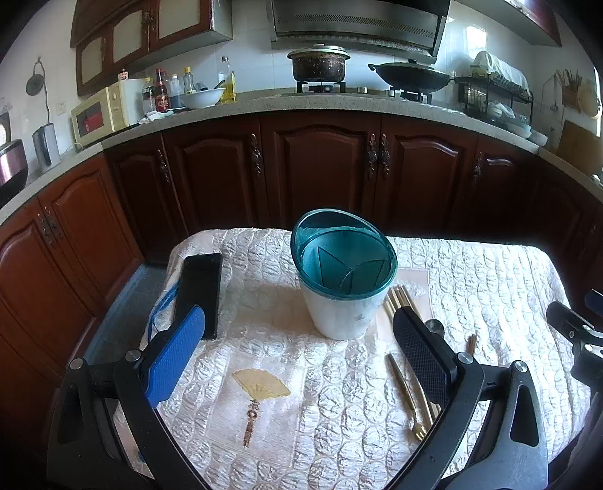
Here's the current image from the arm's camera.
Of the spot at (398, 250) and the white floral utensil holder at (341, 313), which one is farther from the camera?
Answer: The spot at (398, 250)
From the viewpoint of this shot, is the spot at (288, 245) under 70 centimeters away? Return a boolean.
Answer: True
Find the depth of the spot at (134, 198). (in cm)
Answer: Approximately 90.1 centimeters
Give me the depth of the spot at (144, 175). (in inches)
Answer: Approximately 32.3 inches
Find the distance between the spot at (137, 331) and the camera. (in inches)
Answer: Approximately 32.9 inches
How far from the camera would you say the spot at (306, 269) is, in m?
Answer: Approximately 0.280 meters
